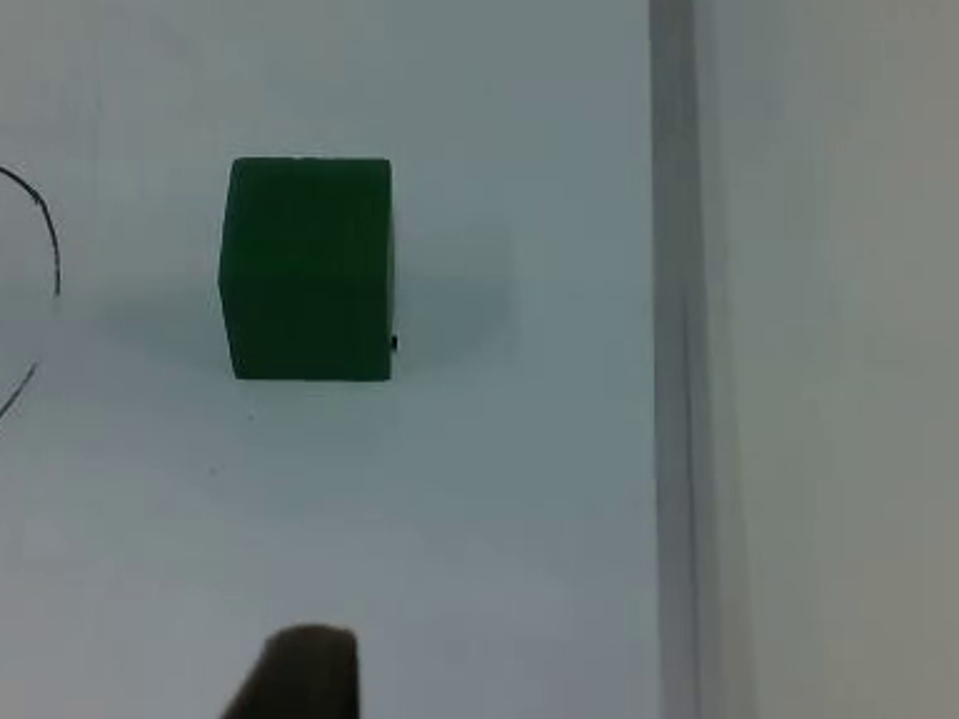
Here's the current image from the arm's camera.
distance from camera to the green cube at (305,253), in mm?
I'd estimate 437 mm.
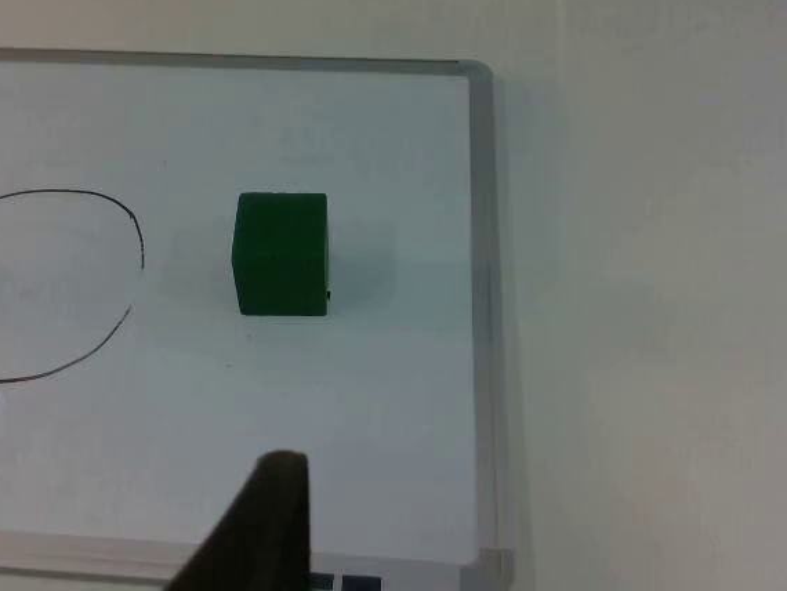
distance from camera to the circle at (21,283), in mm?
I'd estimate 493 mm.
